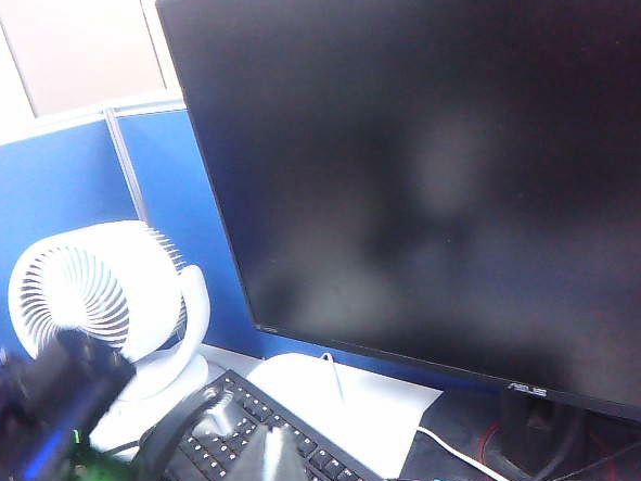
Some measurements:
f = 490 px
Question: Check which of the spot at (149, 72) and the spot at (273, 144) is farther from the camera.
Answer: the spot at (149, 72)

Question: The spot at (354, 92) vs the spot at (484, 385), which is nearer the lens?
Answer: the spot at (354, 92)

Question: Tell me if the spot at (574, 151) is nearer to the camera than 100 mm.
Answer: no

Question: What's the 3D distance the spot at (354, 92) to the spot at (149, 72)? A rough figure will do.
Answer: 1721 mm

